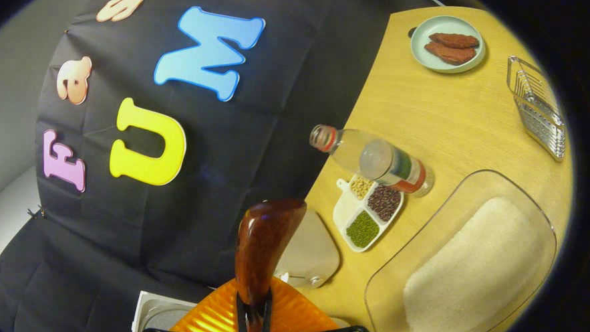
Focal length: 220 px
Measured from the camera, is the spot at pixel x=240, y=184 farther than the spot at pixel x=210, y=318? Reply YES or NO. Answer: YES.
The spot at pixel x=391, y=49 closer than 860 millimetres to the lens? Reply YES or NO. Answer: YES.
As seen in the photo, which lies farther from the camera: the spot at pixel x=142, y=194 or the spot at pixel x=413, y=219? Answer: The spot at pixel x=142, y=194.
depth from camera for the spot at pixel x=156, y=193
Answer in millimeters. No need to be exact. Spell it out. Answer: Six hundred seventy-eight millimetres.
